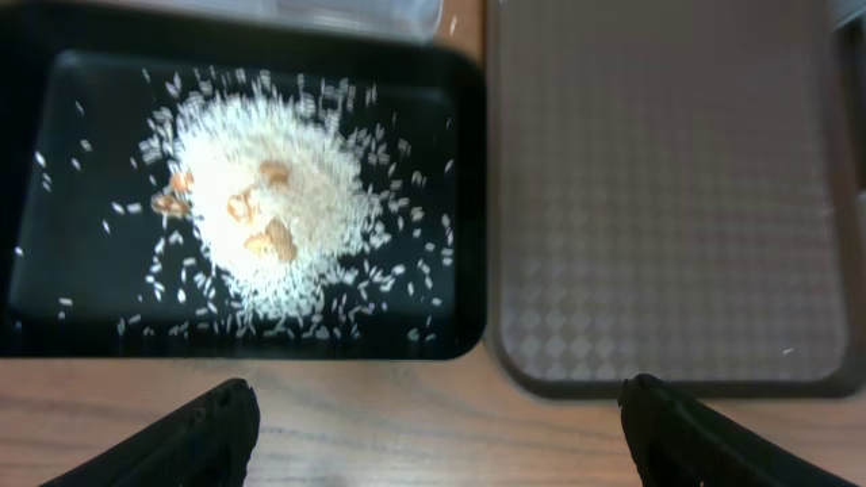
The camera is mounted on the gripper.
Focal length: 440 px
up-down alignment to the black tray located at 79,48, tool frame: up 6 cm
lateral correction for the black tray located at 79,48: left
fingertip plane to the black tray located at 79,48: 21 cm
